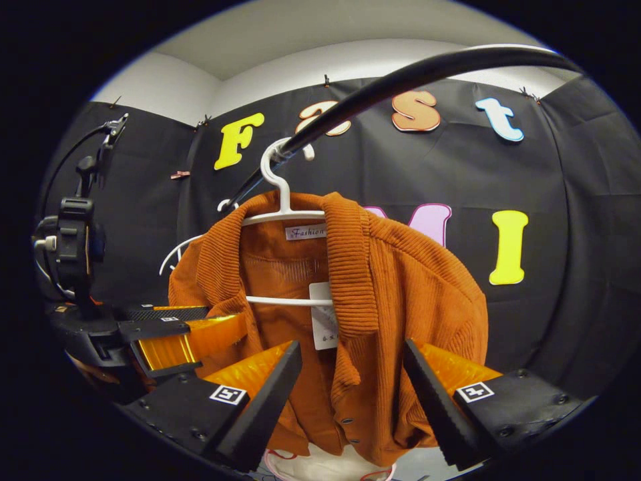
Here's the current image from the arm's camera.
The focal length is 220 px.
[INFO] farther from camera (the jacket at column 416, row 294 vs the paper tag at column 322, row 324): the paper tag
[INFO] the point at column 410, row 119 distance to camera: 65.8 cm
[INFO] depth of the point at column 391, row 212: 65.5 cm
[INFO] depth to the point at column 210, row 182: 91.3 cm
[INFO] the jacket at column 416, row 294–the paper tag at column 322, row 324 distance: 10.7 cm
